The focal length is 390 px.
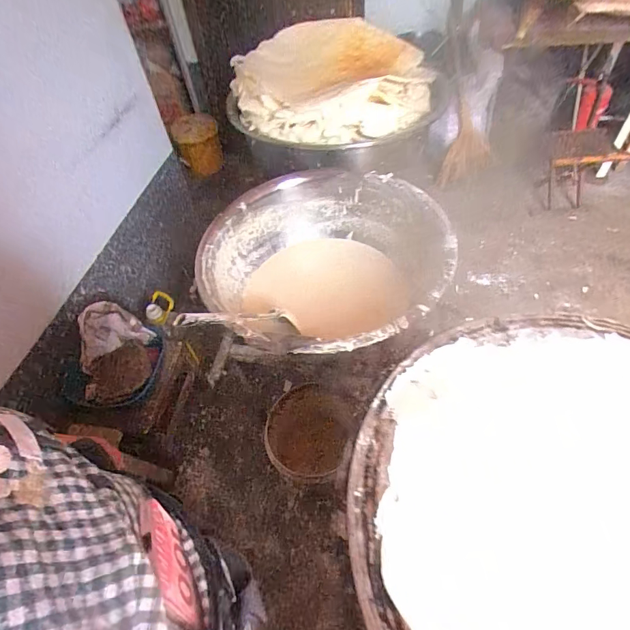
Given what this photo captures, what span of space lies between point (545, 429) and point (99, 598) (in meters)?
0.579

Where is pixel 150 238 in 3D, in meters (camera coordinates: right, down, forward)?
(-0.627, -0.292, 1.473)

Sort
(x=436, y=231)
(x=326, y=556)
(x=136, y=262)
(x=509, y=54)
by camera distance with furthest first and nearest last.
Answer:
1. (x=509, y=54)
2. (x=136, y=262)
3. (x=326, y=556)
4. (x=436, y=231)

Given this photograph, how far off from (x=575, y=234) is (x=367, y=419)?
1.668 meters

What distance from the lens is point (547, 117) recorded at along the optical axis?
75.33 inches

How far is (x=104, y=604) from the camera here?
0.192 metres

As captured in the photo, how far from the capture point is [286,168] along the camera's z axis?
1177mm

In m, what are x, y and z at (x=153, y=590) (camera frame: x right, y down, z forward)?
(-0.093, 0.158, 0.222)

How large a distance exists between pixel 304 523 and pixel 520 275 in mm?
1303

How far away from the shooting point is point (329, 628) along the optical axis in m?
0.965

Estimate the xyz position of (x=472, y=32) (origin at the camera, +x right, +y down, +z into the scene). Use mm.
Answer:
(733, -1319, 1806)

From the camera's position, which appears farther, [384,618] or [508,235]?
[508,235]

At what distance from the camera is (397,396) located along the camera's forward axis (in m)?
0.583

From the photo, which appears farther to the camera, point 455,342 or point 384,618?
point 455,342

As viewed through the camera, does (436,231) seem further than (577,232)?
No

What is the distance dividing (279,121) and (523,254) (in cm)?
125.3

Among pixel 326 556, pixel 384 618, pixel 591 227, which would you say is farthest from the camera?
pixel 591 227

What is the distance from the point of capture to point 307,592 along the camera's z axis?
1.012 meters

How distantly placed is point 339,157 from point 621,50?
1.479m

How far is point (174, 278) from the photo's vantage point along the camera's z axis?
1579mm

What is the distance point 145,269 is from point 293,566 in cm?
111.4

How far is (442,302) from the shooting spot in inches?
65.96

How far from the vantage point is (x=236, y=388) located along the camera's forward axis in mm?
1018
